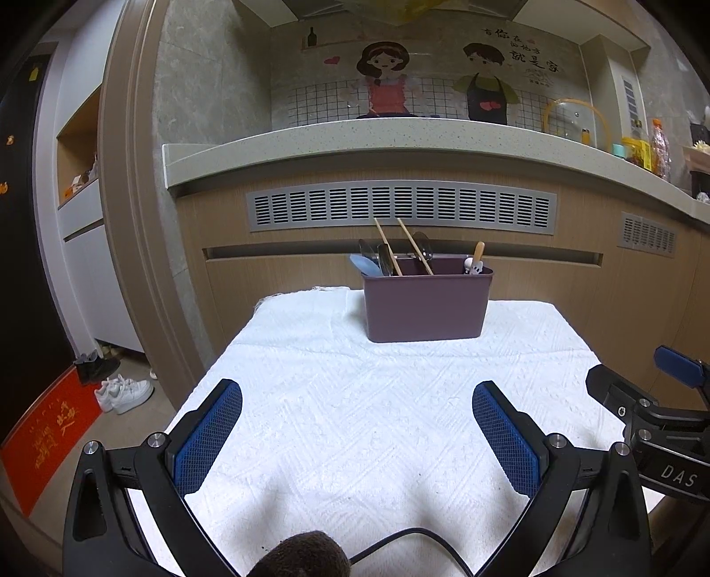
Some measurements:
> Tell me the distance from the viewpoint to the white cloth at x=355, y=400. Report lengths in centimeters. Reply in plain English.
From the lens, the white cloth at x=355, y=400 is about 29.4 cm away.
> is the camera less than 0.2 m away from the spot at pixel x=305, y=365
nope
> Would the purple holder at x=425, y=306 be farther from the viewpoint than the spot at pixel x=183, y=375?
nope
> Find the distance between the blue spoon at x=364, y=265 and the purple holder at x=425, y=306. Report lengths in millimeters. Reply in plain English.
distance from the blue spoon at x=364, y=265 to the purple holder at x=425, y=306 is roughly 101 mm
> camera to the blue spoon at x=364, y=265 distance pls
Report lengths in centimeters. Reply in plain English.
The camera sees the blue spoon at x=364, y=265 at a depth of 36.9 cm.
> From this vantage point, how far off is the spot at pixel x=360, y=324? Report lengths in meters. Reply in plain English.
The spot at pixel x=360, y=324 appears at a camera distance of 0.441 m.
